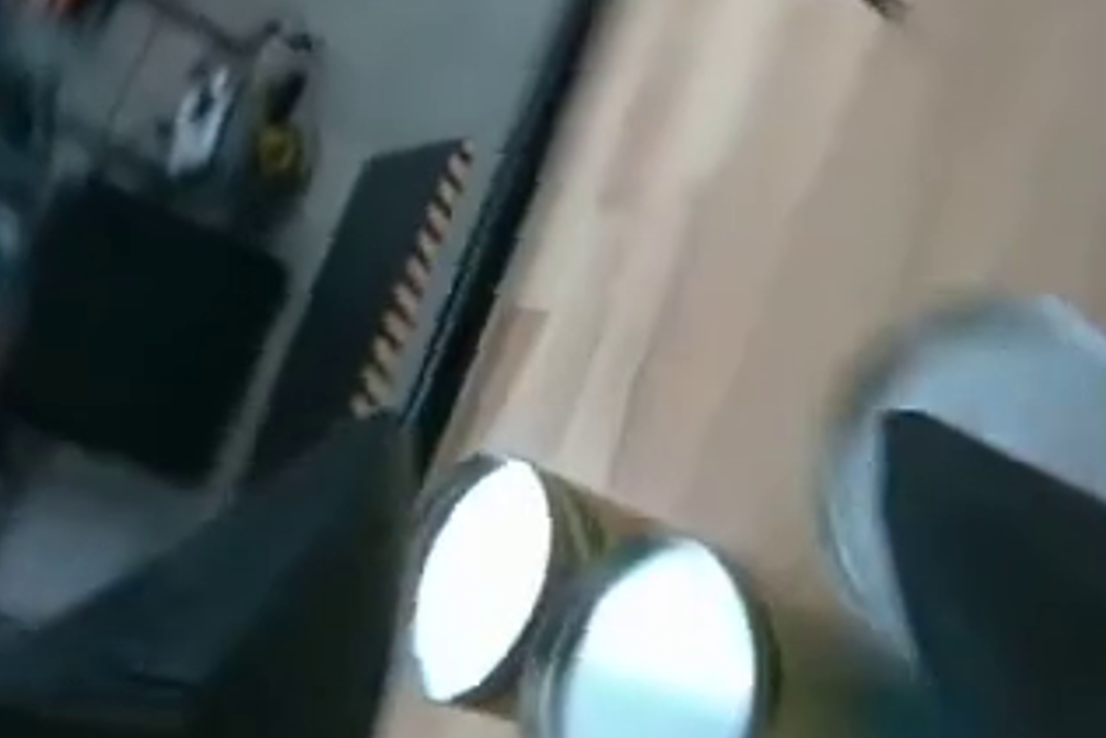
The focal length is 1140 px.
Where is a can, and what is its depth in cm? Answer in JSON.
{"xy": [509, 526], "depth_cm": 29.7}
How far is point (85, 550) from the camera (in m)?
3.136
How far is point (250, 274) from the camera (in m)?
2.957
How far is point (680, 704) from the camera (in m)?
0.235
